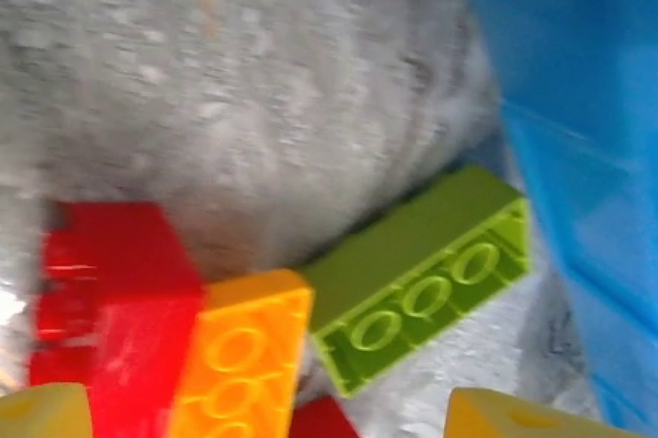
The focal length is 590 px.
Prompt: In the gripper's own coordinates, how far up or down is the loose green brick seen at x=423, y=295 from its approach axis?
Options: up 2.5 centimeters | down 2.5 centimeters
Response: down 2.5 centimeters

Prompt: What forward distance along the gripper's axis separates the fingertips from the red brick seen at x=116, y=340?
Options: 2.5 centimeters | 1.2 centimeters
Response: 1.2 centimeters

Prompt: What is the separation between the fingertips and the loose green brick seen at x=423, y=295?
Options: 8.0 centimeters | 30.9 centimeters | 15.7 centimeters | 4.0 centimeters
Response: 8.0 centimeters

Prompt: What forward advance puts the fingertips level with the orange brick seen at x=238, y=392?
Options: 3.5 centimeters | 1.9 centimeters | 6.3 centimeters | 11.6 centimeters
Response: 3.5 centimeters

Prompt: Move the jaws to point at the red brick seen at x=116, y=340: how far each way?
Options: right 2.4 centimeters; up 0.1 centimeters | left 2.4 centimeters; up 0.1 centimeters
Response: left 2.4 centimeters; up 0.1 centimeters

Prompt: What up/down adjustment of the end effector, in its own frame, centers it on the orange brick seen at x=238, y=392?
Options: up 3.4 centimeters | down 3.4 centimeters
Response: down 3.4 centimeters

